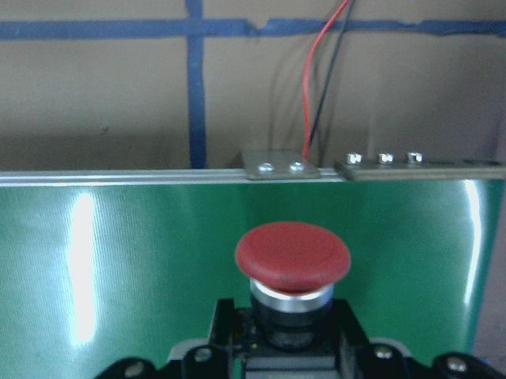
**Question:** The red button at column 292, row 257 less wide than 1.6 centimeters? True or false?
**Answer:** False

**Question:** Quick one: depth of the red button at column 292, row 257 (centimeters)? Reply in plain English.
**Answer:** It's roughly 12.8 centimeters from the lens.

